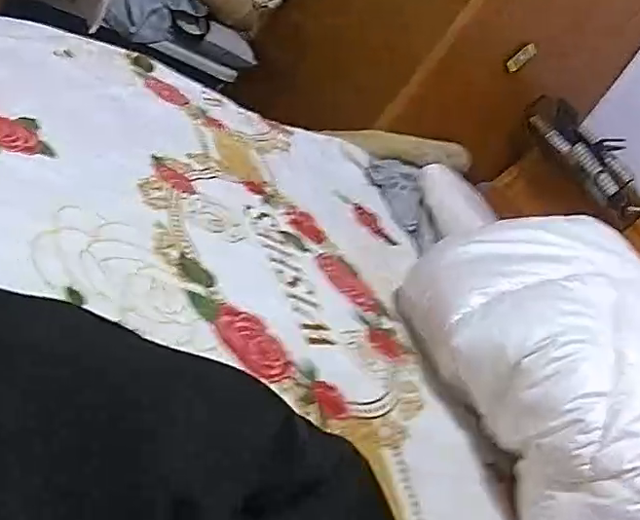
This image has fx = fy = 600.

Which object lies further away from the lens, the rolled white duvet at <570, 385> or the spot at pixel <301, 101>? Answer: the spot at pixel <301, 101>
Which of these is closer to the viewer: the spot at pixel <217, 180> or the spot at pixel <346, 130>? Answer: the spot at pixel <217, 180>
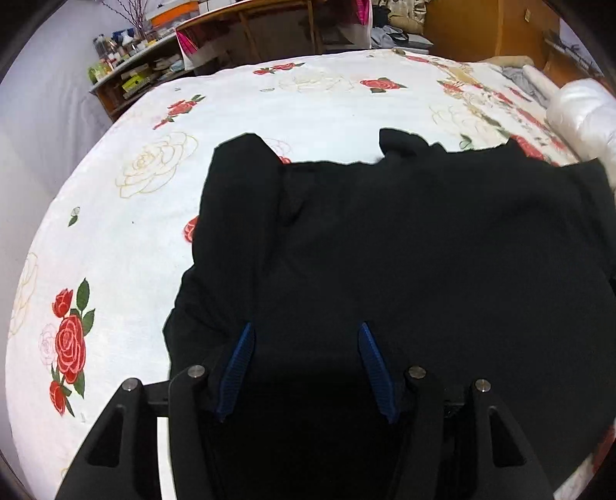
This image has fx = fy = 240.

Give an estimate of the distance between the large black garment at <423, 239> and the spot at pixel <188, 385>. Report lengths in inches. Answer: approx. 6.6 in
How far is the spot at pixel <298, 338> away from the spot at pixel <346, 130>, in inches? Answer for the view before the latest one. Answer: approx. 34.3 in
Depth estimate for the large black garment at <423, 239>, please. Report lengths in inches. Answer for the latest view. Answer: approx. 6.3 in
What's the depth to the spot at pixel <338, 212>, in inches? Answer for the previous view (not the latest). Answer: approx. 42.8 in
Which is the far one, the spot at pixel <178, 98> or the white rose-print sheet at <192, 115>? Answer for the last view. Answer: the spot at pixel <178, 98>
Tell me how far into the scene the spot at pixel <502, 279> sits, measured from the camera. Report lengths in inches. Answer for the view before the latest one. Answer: approx. 31.9 in
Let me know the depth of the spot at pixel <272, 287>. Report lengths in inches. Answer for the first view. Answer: approx. 27.9 in
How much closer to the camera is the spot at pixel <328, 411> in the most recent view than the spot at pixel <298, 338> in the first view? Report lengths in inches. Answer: 21.7 in
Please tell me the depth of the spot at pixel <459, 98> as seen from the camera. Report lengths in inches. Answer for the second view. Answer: approx. 14.5 in
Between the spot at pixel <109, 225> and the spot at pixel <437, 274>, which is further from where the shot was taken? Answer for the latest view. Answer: the spot at pixel <109, 225>
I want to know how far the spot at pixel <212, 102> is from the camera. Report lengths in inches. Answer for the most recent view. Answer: approx. 17.6 in
